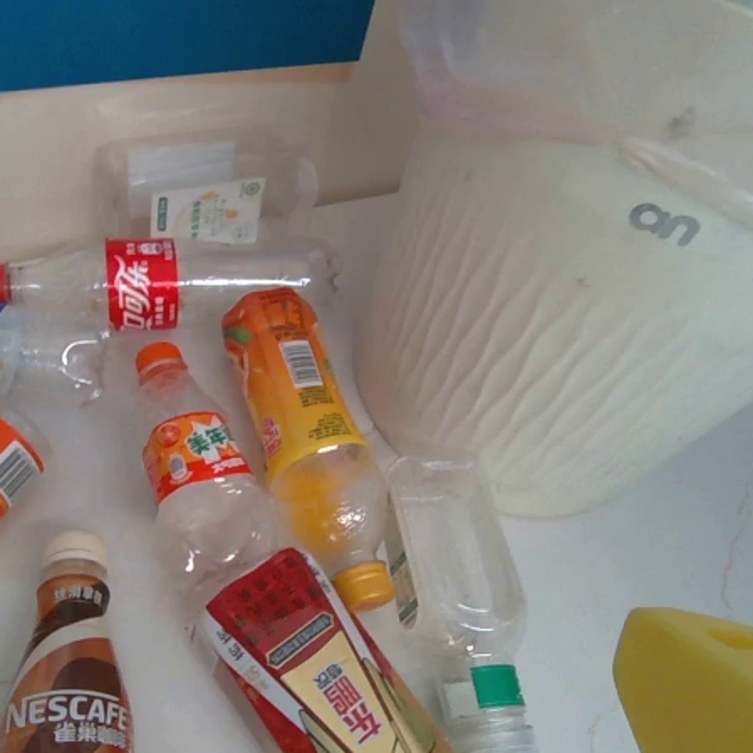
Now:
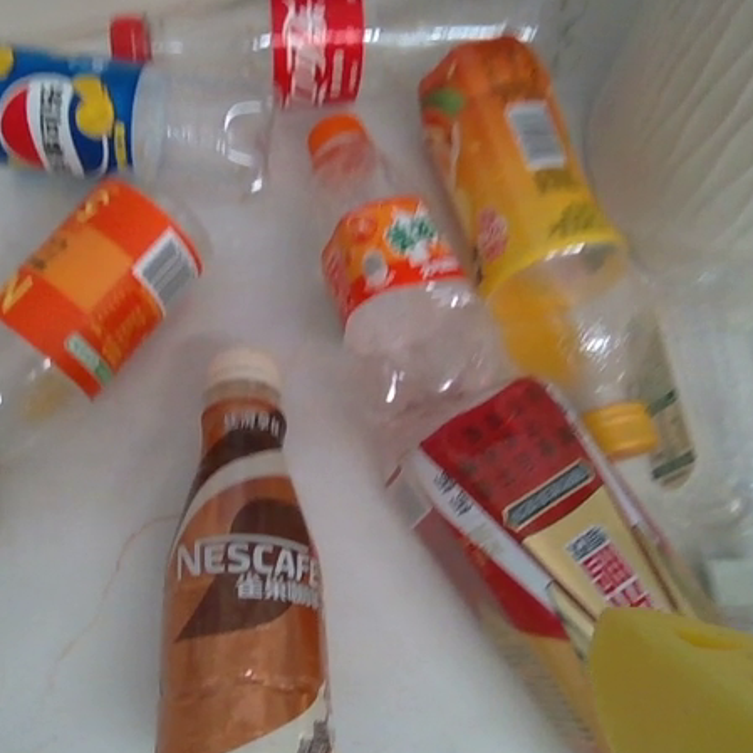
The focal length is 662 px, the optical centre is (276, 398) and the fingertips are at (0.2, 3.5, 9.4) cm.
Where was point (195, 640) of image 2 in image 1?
out of view
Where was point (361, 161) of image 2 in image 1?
[173, 382]
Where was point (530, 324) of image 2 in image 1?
[300, 505]
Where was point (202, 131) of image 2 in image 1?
[47, 356]
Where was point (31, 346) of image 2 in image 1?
out of view
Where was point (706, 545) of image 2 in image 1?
[436, 672]
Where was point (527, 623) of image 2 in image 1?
[289, 745]
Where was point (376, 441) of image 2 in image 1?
[182, 604]
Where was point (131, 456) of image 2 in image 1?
out of view
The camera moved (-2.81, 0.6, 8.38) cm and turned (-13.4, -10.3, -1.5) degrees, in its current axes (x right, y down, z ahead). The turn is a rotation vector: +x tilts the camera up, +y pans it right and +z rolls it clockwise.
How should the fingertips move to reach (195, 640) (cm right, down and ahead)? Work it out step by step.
In image 1: out of view, so can't triangulate
Estimated depth ~ 20.8 cm
Right of the camera = (x - centre x) * depth / focal length = (195 - 276) * 20.8 / 662 = -2.5 cm
Down from the camera = (y - centre y) * depth / focal length = (640 - 398) * 20.8 / 662 = 7.6 cm
From the fingertips = (right, down, depth) - fingertips = (-2.5, 7.6, 20.8) - (0.2, 3.5, 9.4) = (-2.7, 4.1, 11.4) cm
Between the fingers? no
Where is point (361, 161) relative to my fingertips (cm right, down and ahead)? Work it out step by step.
In image 1: (173, 382)
Lens distortion: small
Corrected for the turn = (173, 382) rotated by (13.4, 10.3, 1.5) degrees = (294, 223)
Disparity in x = 294 - 361 = -67 px
Pixels from centre = 294 - 276 = 18 px
Depth = (focal length * move right - pixels from centre * move ahead) / disparity = (662 * (-2.81) - 18 * 8.38) / (-67) = (-1860.22 - 150.84) / (-67) = -2011.06 / (-67) = 30.0 cm
Right of the camera = (x - centre x) * depth / focal length = (361 - 276) * 30.0 / 662 = 3.9 cm
Down from the camera = (y - centre y) * depth / focal length = (161 - 398) * 30.0 / 662 = -10.7 cm
From the fingertips = (right, down, depth) - fingertips = (3.9, -10.7, 30.0) - (0.2, 3.5, 9.4) = (3.7, -14.2, 20.6) cm
Between the fingers? no
